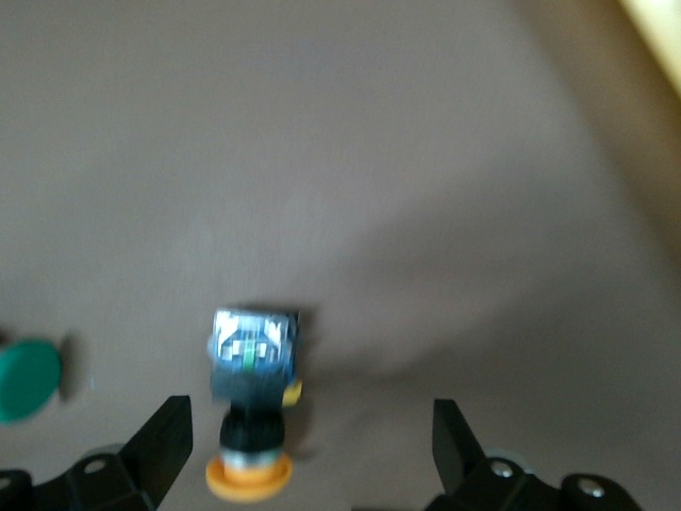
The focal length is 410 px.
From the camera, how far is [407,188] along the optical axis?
196 millimetres

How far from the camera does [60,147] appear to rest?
0.214 metres

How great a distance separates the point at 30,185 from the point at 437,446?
23.7 cm

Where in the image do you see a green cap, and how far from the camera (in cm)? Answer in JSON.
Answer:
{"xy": [27, 378], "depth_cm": 19.5}

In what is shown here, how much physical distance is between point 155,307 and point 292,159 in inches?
4.08

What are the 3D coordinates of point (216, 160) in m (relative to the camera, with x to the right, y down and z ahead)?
(-0.063, -0.048, 0.205)

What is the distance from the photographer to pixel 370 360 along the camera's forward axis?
0.202 m

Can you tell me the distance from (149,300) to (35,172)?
92mm

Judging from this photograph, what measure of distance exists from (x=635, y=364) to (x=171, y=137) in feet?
0.814

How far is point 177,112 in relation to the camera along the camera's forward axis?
207mm

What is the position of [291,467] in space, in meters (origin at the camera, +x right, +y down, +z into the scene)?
(-0.025, 0.100, 0.194)

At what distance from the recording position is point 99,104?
0.692 ft

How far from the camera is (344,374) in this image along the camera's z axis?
0.203 meters

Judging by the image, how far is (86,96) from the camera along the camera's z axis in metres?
0.211

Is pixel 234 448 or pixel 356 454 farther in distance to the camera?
pixel 356 454

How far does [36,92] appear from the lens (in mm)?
214

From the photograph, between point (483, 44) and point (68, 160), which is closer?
point (483, 44)

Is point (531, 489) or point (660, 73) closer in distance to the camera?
point (531, 489)
